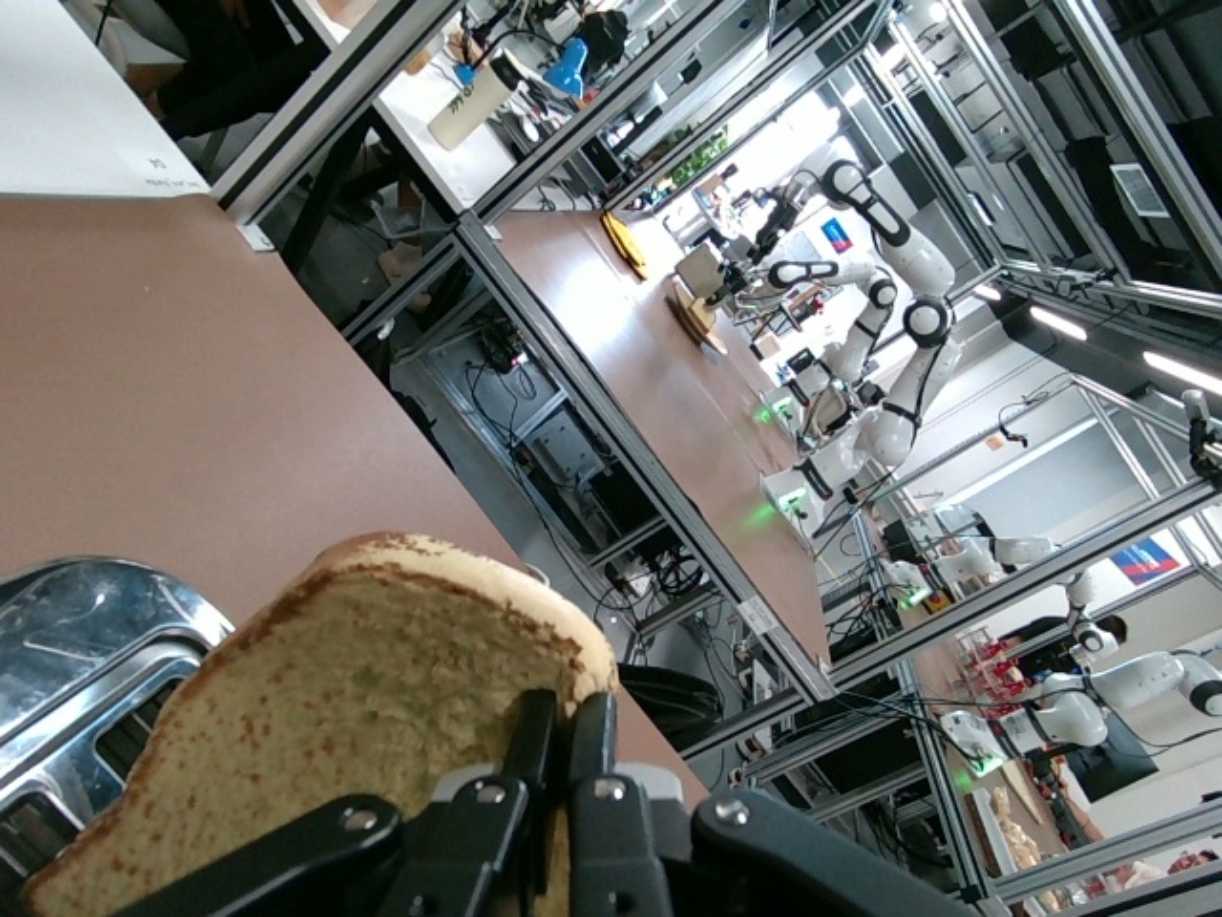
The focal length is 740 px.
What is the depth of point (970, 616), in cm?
154.1
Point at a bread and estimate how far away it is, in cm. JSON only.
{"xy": [325, 717], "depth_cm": 15.4}
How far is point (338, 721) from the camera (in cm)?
15.4
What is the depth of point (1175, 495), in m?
1.353
